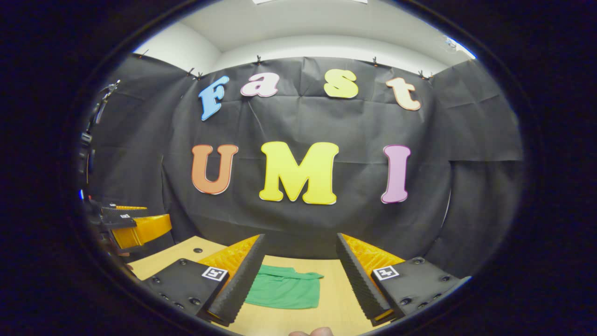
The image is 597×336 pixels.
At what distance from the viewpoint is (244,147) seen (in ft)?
2.276

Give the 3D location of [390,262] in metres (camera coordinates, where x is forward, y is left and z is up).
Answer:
(0.069, -0.062, -0.069)

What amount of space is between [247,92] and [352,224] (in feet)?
3.164

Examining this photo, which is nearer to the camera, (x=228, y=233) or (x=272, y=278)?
(x=272, y=278)

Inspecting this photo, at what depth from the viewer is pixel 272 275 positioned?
48.0cm

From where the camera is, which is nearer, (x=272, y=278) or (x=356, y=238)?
(x=272, y=278)

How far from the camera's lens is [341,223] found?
61.5 cm

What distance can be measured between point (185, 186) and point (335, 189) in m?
0.835

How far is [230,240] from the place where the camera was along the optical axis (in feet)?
2.181

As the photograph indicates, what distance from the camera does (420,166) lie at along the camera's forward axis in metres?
0.569

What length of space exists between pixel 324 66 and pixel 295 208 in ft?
3.106

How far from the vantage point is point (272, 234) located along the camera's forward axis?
65.0 cm

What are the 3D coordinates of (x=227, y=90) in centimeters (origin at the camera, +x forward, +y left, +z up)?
(72.7, 45.1, 58.8)

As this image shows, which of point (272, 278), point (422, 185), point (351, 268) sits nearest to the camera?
point (351, 268)

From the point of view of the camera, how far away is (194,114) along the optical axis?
735 mm

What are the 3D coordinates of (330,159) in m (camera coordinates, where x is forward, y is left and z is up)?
(0.647, -0.139, 0.066)

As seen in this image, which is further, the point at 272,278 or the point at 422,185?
the point at 422,185

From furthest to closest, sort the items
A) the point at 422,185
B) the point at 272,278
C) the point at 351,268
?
1. the point at 422,185
2. the point at 272,278
3. the point at 351,268

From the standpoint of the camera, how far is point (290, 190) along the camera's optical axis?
25.84 inches

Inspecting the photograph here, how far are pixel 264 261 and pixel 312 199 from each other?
43.1 centimetres

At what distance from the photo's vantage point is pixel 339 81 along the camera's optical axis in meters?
0.678

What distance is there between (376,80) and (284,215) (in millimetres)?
1017

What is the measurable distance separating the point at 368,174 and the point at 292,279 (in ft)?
2.021
